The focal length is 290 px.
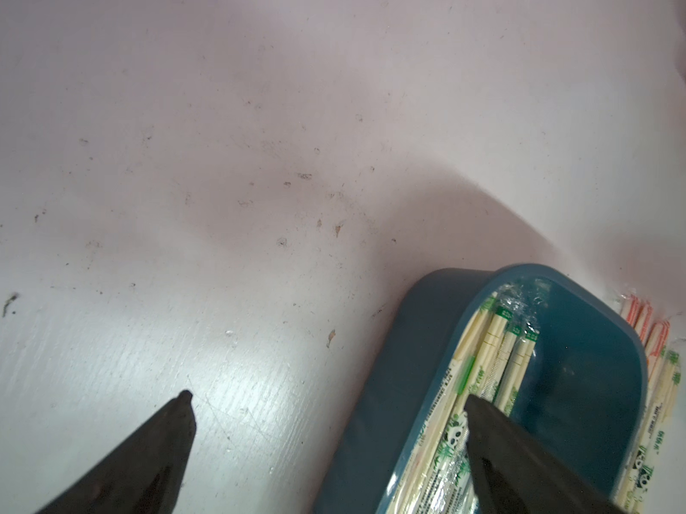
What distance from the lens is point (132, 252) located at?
0.134m

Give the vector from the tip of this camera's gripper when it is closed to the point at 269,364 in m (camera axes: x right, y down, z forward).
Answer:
(-0.037, 0.009, 0.069)

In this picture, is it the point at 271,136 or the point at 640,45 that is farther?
the point at 640,45

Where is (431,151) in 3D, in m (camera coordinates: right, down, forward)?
(0.057, -0.064, 0.190)

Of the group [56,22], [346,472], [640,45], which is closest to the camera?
[56,22]

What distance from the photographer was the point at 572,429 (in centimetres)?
23.1

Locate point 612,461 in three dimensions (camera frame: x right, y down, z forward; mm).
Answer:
(183, 131, 211)

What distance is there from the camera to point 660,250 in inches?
11.54

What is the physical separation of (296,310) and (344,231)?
0.170 ft

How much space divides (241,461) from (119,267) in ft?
0.397

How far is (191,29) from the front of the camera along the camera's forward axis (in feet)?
0.440

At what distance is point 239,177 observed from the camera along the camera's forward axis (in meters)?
0.149

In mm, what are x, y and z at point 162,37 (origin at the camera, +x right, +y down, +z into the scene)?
(-86, -98, 130)

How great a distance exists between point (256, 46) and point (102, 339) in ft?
0.519

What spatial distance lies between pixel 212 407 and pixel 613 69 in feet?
1.236

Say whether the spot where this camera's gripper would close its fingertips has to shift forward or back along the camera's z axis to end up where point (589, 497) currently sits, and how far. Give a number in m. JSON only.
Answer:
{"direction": "back", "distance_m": 0.035}

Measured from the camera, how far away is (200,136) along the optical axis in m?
0.140

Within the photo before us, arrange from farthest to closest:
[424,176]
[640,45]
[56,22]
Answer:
[640,45], [424,176], [56,22]

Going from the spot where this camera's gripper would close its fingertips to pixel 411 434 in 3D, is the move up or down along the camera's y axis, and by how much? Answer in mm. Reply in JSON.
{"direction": "down", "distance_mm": 24}

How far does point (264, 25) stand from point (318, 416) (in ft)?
0.692

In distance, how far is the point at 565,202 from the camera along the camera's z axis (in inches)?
9.43

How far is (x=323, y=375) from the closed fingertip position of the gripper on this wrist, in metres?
0.085

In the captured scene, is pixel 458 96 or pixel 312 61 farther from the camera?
pixel 458 96

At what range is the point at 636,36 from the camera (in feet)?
0.830

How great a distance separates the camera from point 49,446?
0.129m

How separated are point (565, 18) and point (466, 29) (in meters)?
0.094
